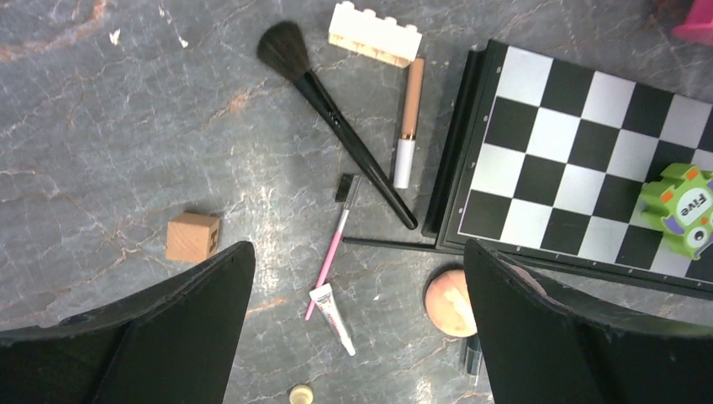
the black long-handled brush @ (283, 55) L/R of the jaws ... Left
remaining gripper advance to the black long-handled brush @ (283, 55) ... 7 in
